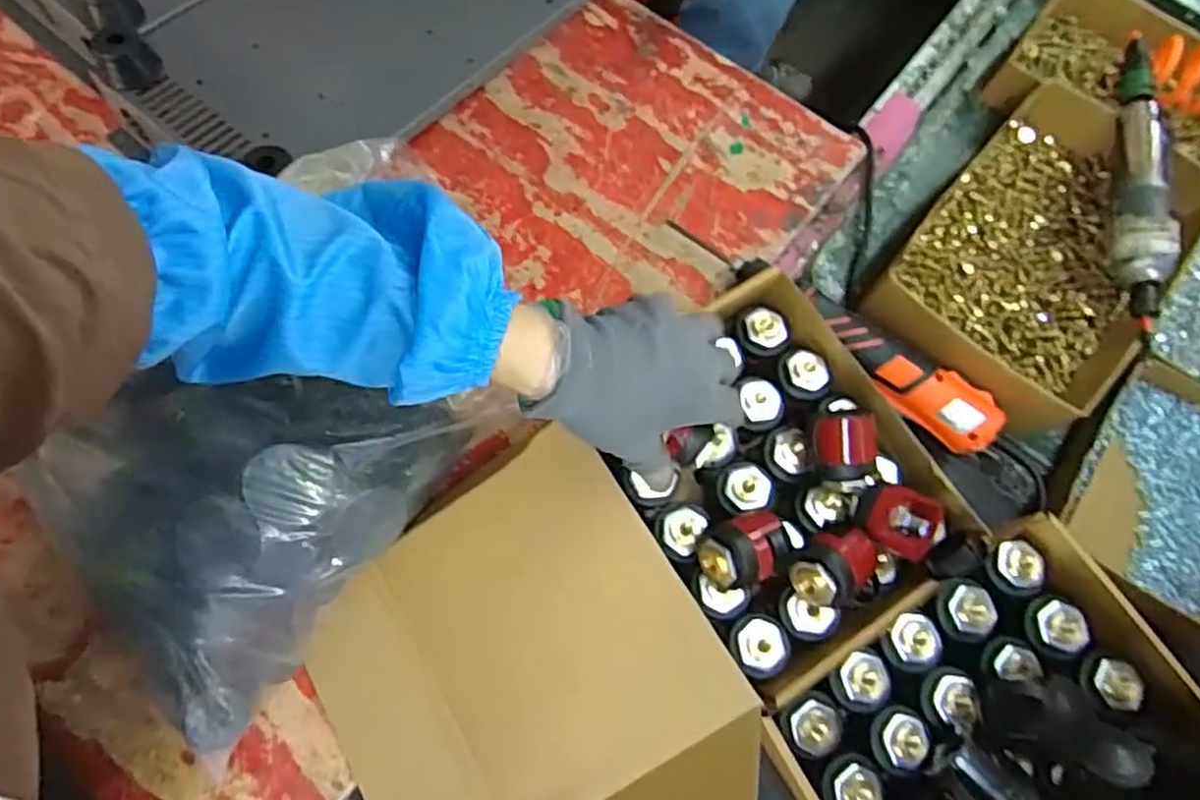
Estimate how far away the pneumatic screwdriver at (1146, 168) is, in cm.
56.6
